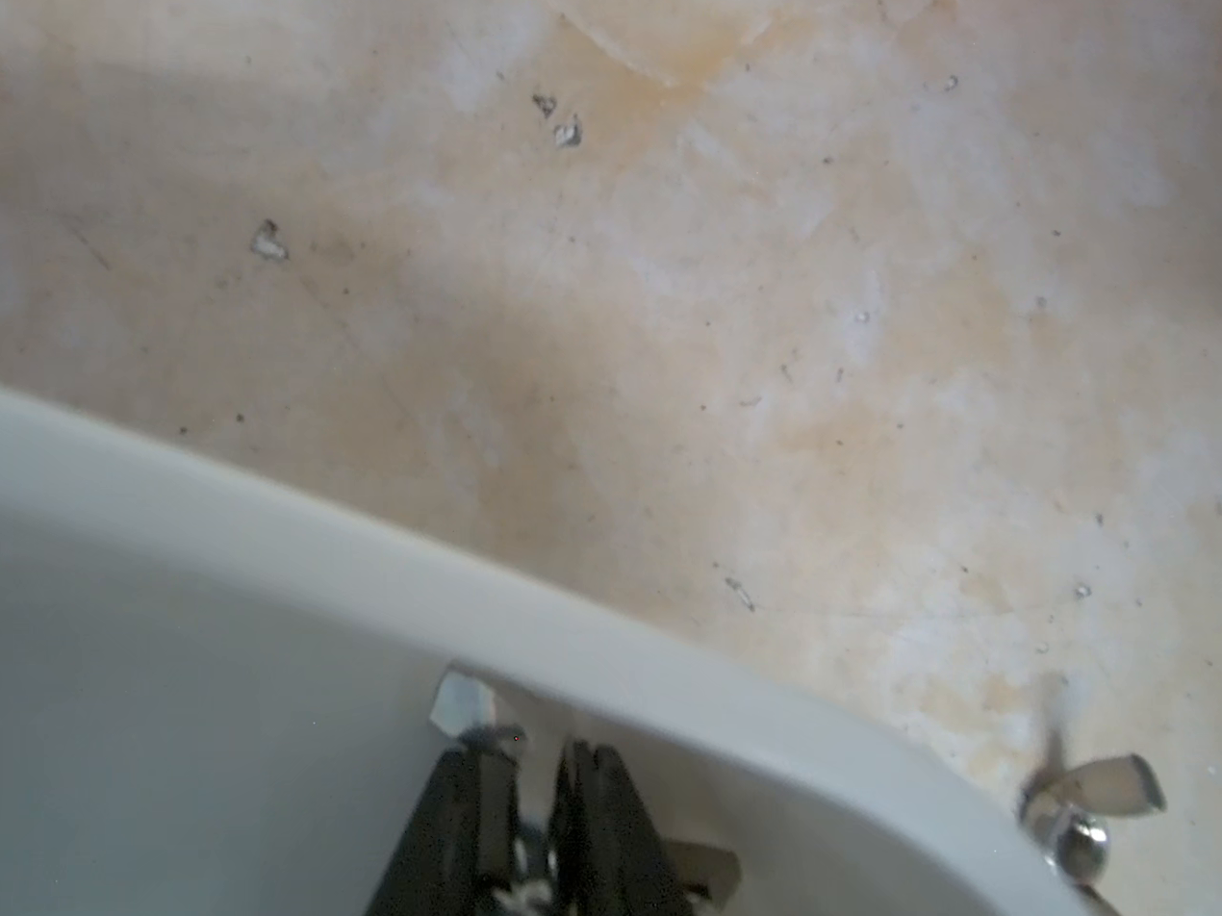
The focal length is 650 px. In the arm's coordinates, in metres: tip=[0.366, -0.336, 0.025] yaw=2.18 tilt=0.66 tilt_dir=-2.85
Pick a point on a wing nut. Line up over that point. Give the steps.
Wing nut: pixel (522, 897)
Spot straight below the gripper: (545, 777)
Offset right in the picture ~ -0.007 m
Offset up in the picture ~ -0.005 m
Picture right, in the arm's axes = (cos(yaw), sin(yaw)) = (cos(2.18), sin(2.18)) = (-0.572, 0.820)
Picture up, in the arm's axes = (-sin(yaw), cos(yaw)) = (-0.820, -0.572)
Move = offset right * picture right + offset up * picture up = -0.007 * (-0.572, 0.820) + (-0.005) * (-0.820, -0.572) = (0.008, -0.003) m
Goal = tip + move = (0.366, -0.336) + (0.008, -0.003) = (0.374, -0.339) m
Length of the move = sqrt(0.008**2 + (-0.003)**2) = 0.009 m
Lined up already (within 0.02 m)? 0.009 < 0.02, so yes
